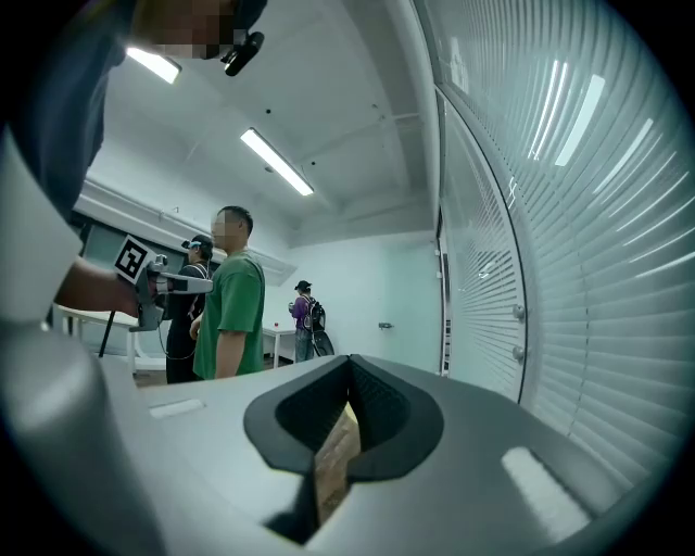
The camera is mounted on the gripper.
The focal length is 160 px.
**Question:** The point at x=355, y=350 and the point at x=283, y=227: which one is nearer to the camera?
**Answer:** point at x=355, y=350

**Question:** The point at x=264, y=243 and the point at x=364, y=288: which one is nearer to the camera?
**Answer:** point at x=364, y=288

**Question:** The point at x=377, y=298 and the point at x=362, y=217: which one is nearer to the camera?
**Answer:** point at x=377, y=298

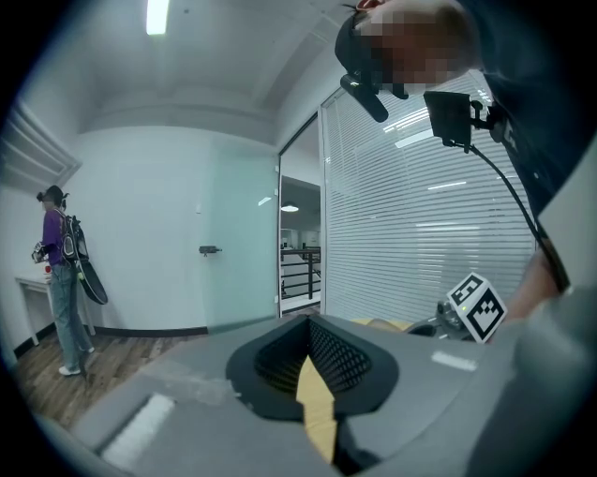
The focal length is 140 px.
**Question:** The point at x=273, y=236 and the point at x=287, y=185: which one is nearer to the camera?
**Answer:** point at x=273, y=236

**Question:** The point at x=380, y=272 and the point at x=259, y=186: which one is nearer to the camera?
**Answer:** point at x=380, y=272

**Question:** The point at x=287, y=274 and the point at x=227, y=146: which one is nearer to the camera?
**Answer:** point at x=227, y=146

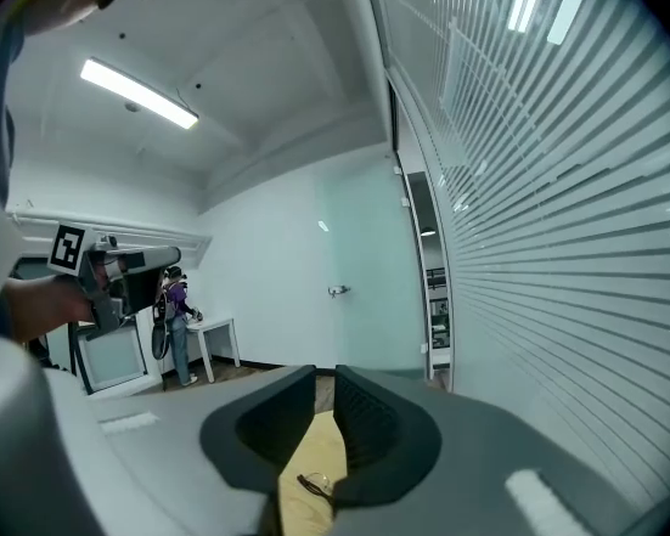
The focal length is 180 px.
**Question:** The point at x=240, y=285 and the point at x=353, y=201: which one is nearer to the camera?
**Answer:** point at x=353, y=201

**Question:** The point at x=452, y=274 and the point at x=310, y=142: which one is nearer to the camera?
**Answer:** point at x=452, y=274

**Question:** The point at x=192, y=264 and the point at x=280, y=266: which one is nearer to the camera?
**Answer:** point at x=280, y=266

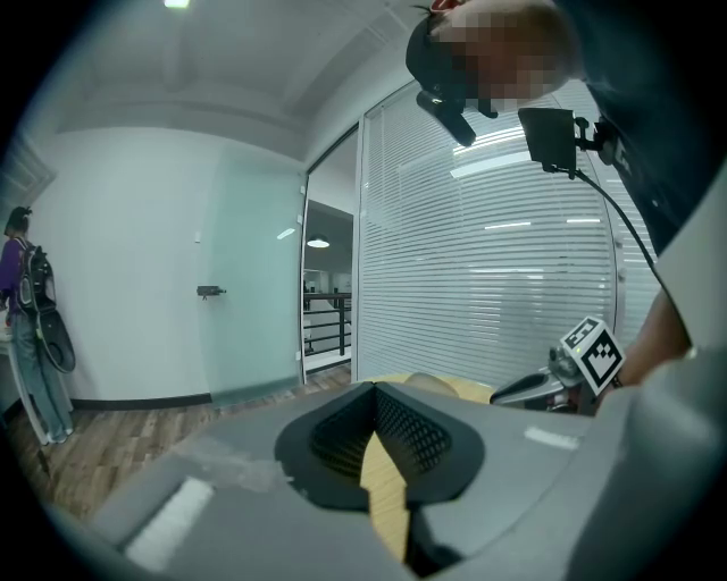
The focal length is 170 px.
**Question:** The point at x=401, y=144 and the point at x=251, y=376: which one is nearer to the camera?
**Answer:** point at x=401, y=144

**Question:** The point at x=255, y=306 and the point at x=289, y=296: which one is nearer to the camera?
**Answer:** point at x=255, y=306

